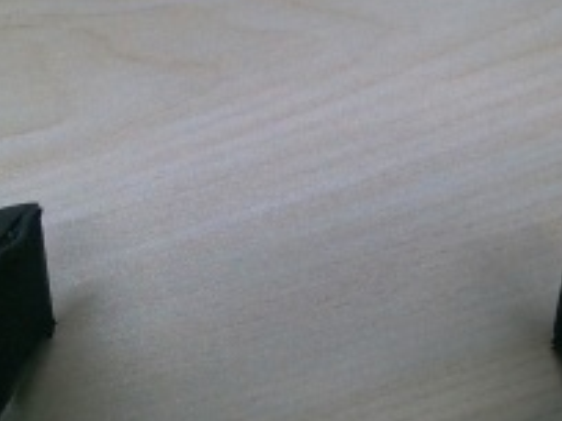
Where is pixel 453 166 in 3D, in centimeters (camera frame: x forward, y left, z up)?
(11.6, -3.3, 0.8)

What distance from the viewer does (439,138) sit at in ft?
0.391

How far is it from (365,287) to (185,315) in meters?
0.031

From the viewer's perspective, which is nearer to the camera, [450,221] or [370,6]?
[450,221]

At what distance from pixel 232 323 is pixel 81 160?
44 millimetres

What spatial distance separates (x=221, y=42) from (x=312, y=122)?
0.092 ft

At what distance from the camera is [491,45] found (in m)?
0.131

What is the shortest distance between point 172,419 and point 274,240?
0.114 feet

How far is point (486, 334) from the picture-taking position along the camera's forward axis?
0.101m

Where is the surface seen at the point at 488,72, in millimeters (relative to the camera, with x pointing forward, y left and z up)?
(127, -43, 29)

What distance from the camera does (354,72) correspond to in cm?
12.6

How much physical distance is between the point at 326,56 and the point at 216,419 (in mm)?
77

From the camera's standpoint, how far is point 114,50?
0.127 metres

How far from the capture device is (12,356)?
0.252 feet

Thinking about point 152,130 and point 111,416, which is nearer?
point 111,416

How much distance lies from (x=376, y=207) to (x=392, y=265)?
0.038 ft

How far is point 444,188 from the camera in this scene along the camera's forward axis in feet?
0.374

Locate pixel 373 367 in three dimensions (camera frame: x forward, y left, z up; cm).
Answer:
(9.8, -1.5, -2.6)

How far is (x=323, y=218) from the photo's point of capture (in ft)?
0.362

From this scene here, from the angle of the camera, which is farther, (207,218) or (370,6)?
(370,6)

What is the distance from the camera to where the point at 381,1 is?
136 mm
